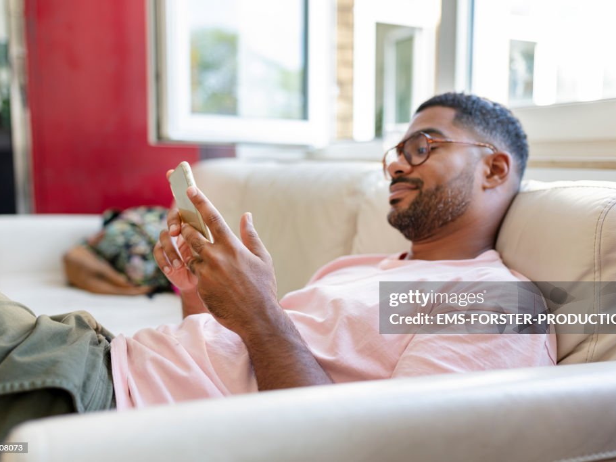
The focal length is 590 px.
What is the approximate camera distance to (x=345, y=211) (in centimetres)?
177

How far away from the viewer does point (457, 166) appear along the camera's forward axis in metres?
1.30

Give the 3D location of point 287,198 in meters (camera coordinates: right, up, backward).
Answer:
(-0.07, 0.11, -2.00)

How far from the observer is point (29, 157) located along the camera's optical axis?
10.3 ft

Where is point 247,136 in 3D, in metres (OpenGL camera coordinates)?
(-0.29, 0.44, -2.77)

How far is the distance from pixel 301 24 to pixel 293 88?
304 mm

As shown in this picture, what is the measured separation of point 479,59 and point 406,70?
0.59 meters

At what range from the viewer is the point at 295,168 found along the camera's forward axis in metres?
2.18

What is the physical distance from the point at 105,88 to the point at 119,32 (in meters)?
0.31

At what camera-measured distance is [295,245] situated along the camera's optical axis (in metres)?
1.86

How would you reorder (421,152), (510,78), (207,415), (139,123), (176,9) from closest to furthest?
1. (207,415)
2. (421,152)
3. (510,78)
4. (176,9)
5. (139,123)

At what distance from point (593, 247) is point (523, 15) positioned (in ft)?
3.93

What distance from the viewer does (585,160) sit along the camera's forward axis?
1.47 metres

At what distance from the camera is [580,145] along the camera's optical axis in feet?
5.09

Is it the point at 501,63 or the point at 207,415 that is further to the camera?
the point at 501,63

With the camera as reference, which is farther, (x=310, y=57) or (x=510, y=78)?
(x=310, y=57)

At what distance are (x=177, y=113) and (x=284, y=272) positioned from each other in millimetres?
1171

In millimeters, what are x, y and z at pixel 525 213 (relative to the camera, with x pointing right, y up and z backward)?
(440, 35, -1188)

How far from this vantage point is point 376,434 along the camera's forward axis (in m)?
0.58

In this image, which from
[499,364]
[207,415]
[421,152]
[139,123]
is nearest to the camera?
[207,415]

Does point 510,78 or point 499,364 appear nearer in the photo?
point 499,364

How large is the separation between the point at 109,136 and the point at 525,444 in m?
2.94

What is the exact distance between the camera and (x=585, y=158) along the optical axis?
4.89ft
